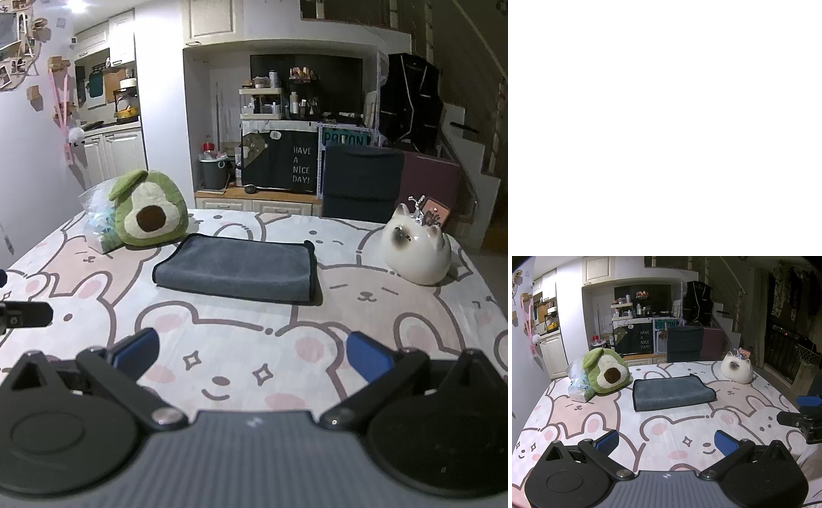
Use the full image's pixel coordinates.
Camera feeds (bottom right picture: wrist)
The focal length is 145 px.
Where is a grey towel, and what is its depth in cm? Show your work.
Pixel: (672, 392)
Edges: (632, 396), (711, 388)
Size in pixels = √((711 - 632)² + (396 - 388)²) = 79 px
Real size ≈ 29.9 cm
Distance = focal length × real size / size in pixels = 145 × 29.9 / 79 = 54.9 cm
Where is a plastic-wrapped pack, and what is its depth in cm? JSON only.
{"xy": [578, 384], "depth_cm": 47.6}
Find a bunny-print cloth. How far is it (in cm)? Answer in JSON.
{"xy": [686, 430], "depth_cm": 41.2}
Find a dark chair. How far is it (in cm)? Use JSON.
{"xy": [684, 344], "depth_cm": 133.8}
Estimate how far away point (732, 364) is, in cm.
62.2
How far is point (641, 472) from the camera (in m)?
0.060
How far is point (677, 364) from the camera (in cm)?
76.5
